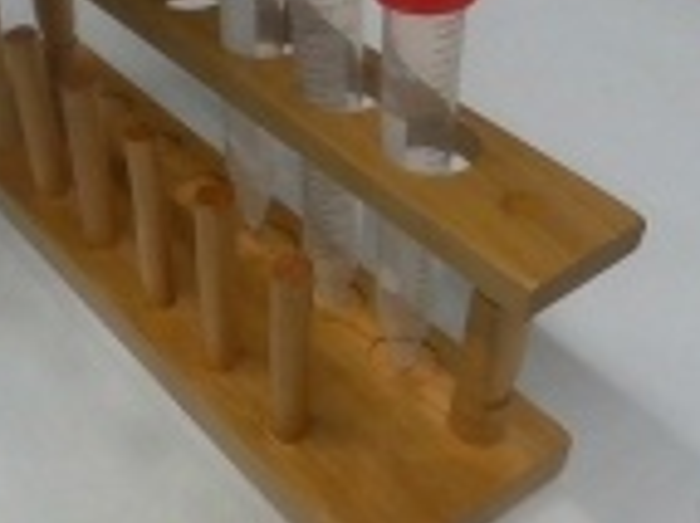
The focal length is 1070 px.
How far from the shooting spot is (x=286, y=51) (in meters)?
0.272

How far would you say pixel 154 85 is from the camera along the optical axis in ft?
1.344

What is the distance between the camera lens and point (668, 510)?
0.922ft

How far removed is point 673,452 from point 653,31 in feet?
0.705

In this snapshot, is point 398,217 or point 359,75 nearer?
point 398,217

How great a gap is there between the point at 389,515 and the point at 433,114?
9.4 cm

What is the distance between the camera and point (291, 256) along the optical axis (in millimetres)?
237

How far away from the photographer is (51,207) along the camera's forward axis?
0.329 meters

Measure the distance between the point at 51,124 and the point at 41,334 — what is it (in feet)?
0.209

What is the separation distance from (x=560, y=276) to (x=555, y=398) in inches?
3.82

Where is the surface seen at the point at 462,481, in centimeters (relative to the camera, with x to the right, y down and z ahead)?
(2.6, 5.4, 26.3)

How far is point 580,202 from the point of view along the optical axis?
0.761 feet

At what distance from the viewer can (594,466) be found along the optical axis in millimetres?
290

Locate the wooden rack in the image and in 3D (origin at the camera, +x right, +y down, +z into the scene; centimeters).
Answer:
(301, 266), at (-1.1, 0.1, 23.6)

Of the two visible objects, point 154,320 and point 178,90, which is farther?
point 178,90

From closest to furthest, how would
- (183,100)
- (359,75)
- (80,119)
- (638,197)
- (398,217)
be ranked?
1. (398,217)
2. (359,75)
3. (80,119)
4. (638,197)
5. (183,100)

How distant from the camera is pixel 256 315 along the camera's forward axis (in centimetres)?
30.0

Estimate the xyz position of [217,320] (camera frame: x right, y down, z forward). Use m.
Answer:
(-0.034, 0.015, 0.272)
